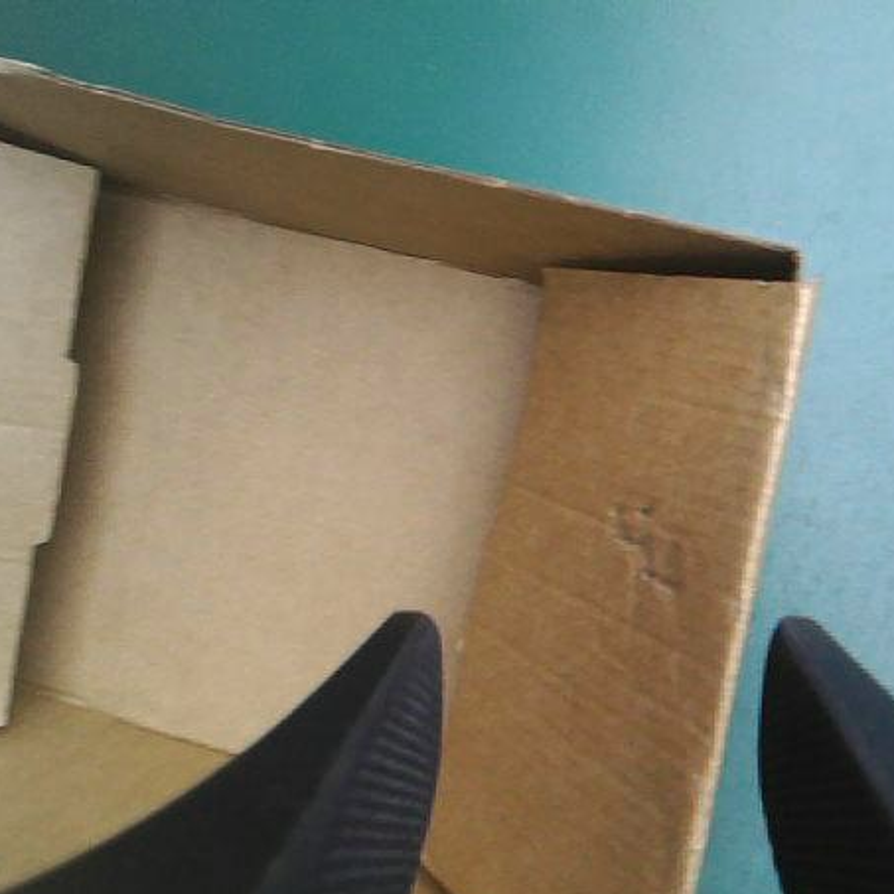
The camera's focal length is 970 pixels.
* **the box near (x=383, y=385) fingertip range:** 0.206 meters
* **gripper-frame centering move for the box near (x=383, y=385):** 0.068 meters left; 0.024 meters down
